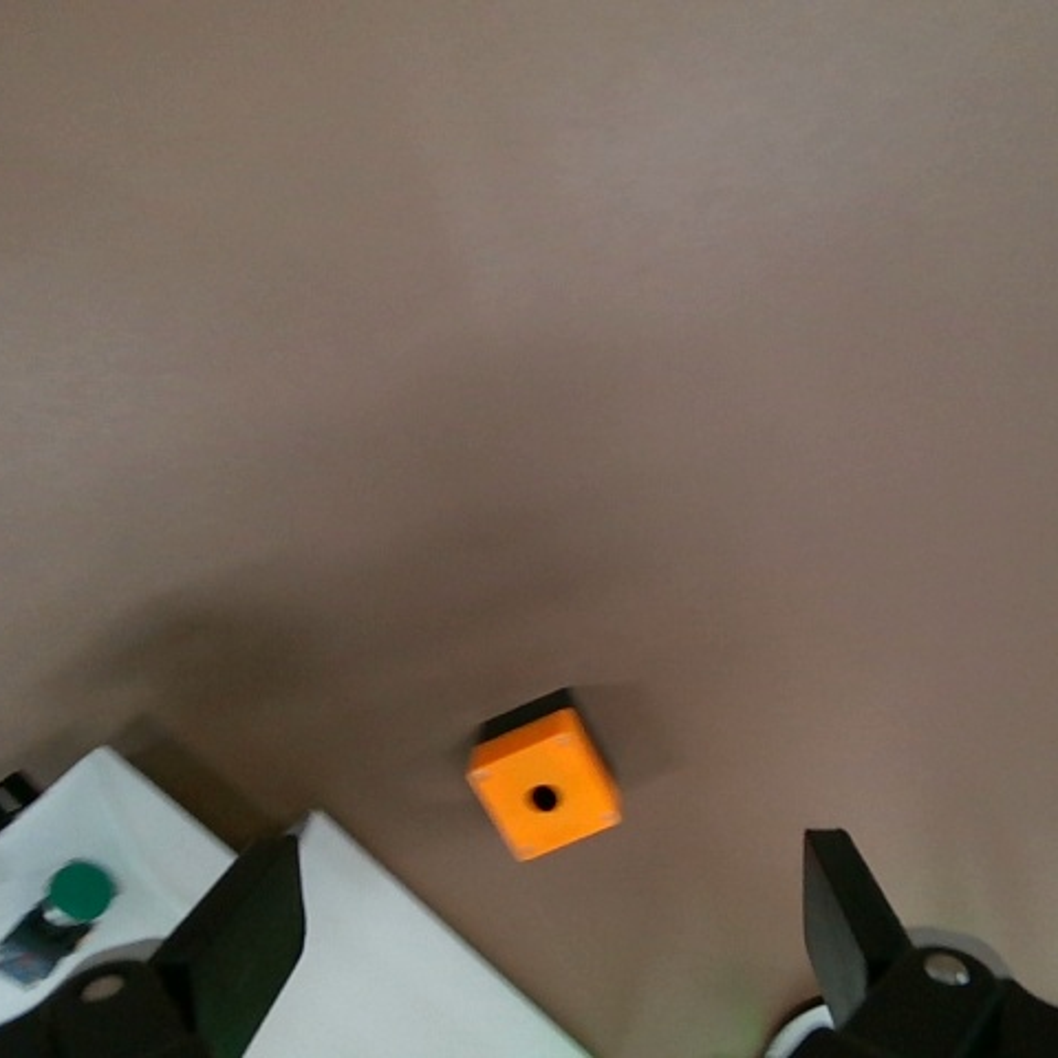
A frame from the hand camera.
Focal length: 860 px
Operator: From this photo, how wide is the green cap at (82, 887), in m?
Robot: 0.039
